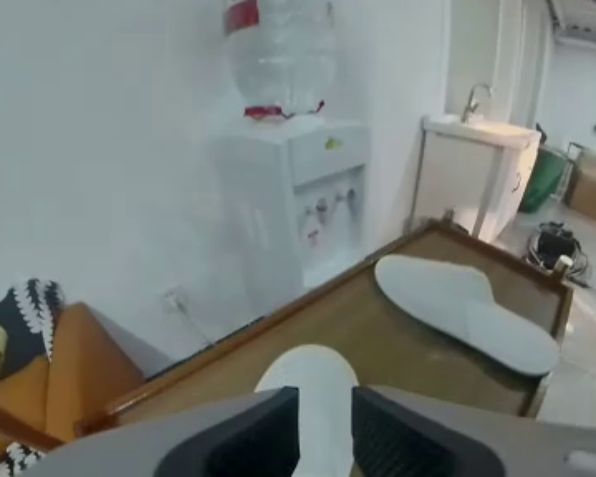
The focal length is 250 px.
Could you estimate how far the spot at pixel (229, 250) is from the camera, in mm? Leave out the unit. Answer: 833
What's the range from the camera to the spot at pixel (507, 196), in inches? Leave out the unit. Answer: 43.9
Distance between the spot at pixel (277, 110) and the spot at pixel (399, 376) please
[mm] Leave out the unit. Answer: 541
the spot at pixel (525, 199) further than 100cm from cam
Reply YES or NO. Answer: YES
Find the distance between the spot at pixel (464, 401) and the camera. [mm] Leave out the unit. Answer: 194
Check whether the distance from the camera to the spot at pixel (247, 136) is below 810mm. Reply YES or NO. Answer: YES
